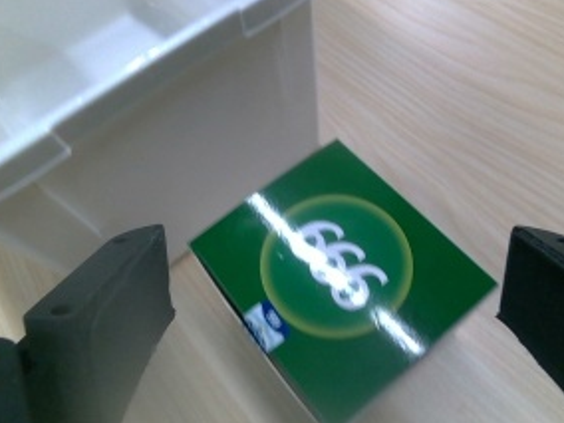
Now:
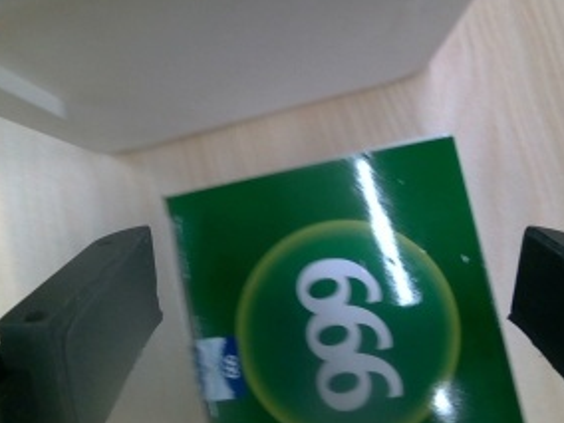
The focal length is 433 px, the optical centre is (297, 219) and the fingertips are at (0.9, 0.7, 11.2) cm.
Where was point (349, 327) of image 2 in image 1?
[335, 258]
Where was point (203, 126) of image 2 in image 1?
[185, 242]
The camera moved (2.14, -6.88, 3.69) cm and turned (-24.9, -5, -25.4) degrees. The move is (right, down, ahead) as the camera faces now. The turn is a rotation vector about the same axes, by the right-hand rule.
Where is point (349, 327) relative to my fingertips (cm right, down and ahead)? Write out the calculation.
Same point in image 1: (335, 258)
Lens distortion: small
With the camera's turn undone = (335, 258) rotated by (24.9, 5, 25.4) degrees = (397, 92)
Disparity in y = 92 - 327 = -235 px
Pixels from centre = 92 - 219 = -127 px
Depth = (focal length * move down - pixels from centre * move ahead) / disparity = (433 * (-6.88) - (-127) * 3.69) / (-235) = (-2979.04 - (-468.63)) / (-235) = -2510.41 / (-235) = 10.7 cm
Right of the camera = (x - centre x) * depth / focal length = (349 - 297) * 10.7 / 433 = 1.3 cm
Down from the camera = (y - centre y) * depth / focal length = (327 - 219) * 10.7 / 433 = 2.7 cm
From the fingertips = (right, down, depth) - fingertips = (1.3, 2.7, 10.7) - (0.9, 0.7, 11.2) = (0.4, 2.0, -0.5) cm
Would the fingertips close on that exact spot? maybe
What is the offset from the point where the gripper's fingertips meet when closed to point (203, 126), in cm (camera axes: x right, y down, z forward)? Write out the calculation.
Same point in image 1: (185, 242)
Lens distortion: small
With the camera's turn undone = (185, 242) rotated by (24.9, 5, 25.4) degrees = (260, 5)
Disparity in y = 5 - 126 = -121 px
Pixels from centre = 5 - 219 = -214 px
Depth = (focal length * move down - pixels from centre * move ahead) / disparity = (433 * (-6.88) - (-214) * 3.69) / (-121) = (-2979.04 - (-789.66)) / (-121) = -2189.38 / (-121) = 18.1 cm
Right of the camera = (x - centre x) * depth / focal length = (203 - 297) * 18.1 / 433 = -3.9 cm
Down from the camera = (y - centre y) * depth / focal length = (126 - 219) * 18.1 / 433 = -3.9 cm
From the fingertips = (right, down, depth) - fingertips = (-3.9, -3.9, 18.1) - (0.9, 0.7, 11.2) = (-4.8, -4.6, 6.9) cm
Would the fingertips close on that exact spot? no
